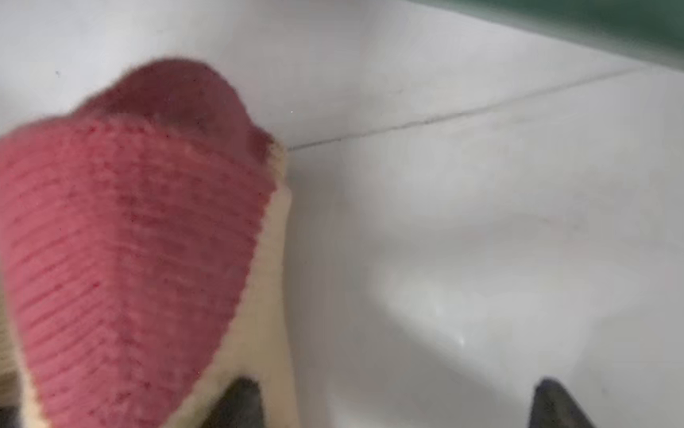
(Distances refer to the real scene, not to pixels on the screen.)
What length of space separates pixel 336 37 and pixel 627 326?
3.12 inches

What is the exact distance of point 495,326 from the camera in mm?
111

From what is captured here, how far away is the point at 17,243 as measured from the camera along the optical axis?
0.08 m

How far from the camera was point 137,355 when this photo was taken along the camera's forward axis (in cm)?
8.3

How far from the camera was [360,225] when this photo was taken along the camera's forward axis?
118 millimetres

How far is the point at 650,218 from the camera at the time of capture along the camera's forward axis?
9.6 centimetres

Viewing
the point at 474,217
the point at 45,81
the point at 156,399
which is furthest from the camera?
the point at 45,81

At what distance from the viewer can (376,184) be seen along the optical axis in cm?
11.5

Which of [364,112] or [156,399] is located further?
[364,112]

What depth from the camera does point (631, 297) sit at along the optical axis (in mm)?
100

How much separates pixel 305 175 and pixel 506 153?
0.145ft

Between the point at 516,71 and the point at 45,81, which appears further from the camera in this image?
the point at 45,81

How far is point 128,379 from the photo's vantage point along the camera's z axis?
0.08 metres

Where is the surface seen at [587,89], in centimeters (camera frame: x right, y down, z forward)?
(4.7, -2.2, 9.6)

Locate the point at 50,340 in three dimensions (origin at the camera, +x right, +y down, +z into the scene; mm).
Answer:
(-40, 15, 84)

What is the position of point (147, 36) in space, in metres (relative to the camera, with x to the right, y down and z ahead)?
(-0.047, -0.041, 0.129)

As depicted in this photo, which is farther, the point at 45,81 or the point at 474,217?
the point at 45,81

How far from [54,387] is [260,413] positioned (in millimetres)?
33

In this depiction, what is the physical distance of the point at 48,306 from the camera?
83 millimetres

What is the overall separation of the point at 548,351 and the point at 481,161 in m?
0.04

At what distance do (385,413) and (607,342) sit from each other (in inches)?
1.90

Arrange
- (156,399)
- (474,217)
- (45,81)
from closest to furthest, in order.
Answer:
(156,399) < (474,217) < (45,81)
